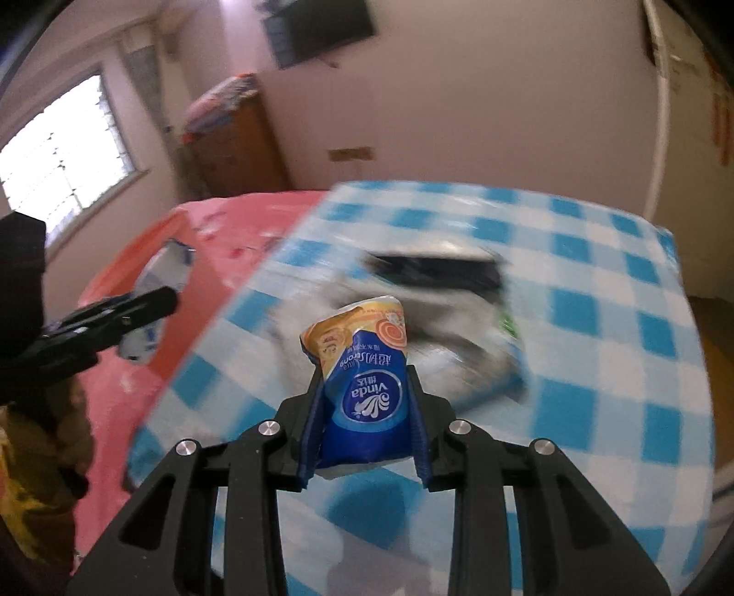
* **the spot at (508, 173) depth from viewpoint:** 121 centimeters
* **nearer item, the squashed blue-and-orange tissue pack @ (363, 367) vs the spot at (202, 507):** The spot at (202, 507)
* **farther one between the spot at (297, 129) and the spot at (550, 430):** The spot at (297, 129)
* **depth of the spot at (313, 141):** 170 centimeters
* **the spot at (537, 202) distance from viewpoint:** 37 centimeters
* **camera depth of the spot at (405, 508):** 15 centimeters
